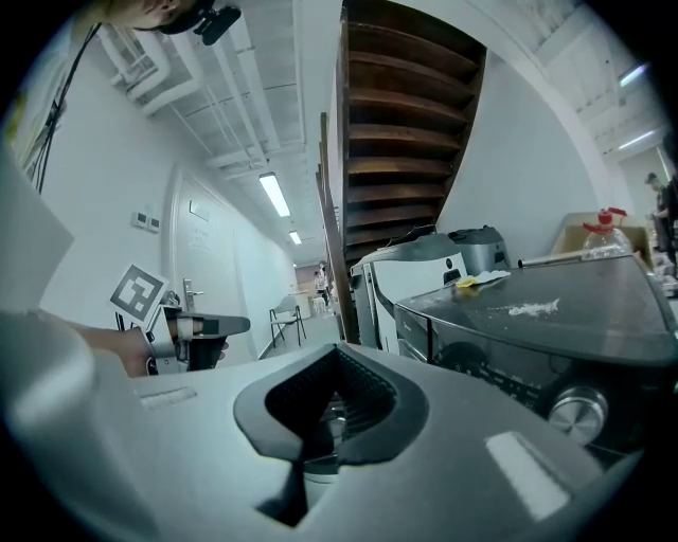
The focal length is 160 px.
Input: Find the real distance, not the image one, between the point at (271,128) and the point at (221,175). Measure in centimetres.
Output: Roughly 93.7 centimetres in a straight line.
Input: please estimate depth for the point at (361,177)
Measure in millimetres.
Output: 1224 millimetres, roughly.
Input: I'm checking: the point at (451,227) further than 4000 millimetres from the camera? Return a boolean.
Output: false
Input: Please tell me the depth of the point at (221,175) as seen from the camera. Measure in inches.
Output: 60.4 inches or so.
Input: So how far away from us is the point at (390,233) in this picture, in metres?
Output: Depth: 1.813 metres.
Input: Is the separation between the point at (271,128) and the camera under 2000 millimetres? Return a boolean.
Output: true
